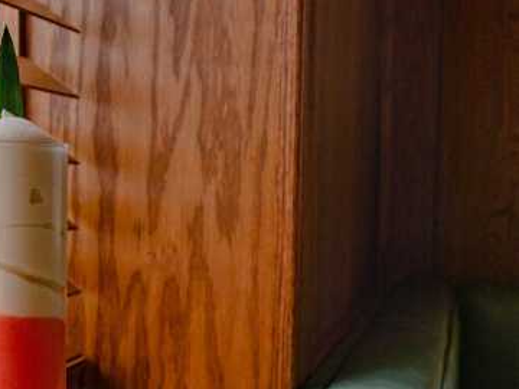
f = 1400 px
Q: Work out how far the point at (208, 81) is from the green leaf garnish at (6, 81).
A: approx. 30.0 cm
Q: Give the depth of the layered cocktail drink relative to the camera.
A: approx. 54.1 cm
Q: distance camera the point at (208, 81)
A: approx. 85.0 cm
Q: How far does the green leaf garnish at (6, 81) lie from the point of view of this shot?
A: approx. 56.7 cm
